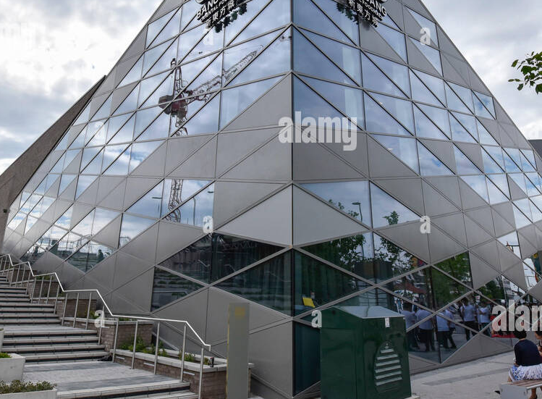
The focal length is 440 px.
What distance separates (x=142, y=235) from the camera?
13.9 m

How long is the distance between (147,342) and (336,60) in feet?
30.0

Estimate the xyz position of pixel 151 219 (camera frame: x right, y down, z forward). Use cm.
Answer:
(-350, 56, 1372)

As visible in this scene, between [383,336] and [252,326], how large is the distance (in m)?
3.07

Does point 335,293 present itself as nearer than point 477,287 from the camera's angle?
Yes

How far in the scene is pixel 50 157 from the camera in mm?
25143

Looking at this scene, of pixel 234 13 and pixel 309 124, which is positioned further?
pixel 234 13

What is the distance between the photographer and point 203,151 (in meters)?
12.5

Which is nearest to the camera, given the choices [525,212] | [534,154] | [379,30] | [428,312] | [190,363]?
[190,363]

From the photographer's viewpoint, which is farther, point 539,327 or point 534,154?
point 534,154

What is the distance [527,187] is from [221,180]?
16449 millimetres

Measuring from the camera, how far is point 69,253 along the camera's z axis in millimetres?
18257

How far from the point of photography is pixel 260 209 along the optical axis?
10470 millimetres

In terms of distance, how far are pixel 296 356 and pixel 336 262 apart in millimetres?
2265

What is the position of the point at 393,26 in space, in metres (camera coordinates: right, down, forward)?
(4.55, -6.42, 15.54)

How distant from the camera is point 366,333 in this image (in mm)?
8056

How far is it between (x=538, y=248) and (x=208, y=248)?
15.9 metres

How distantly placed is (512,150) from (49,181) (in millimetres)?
23251

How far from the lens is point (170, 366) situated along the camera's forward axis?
32.9 ft

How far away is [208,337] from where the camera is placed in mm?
10898

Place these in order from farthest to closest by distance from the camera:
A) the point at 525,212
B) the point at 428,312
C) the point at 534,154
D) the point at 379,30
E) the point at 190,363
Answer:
the point at 534,154
the point at 525,212
the point at 379,30
the point at 428,312
the point at 190,363

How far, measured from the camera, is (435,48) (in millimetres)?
17909

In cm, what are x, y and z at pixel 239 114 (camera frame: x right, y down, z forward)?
(-82, -231, 1186)
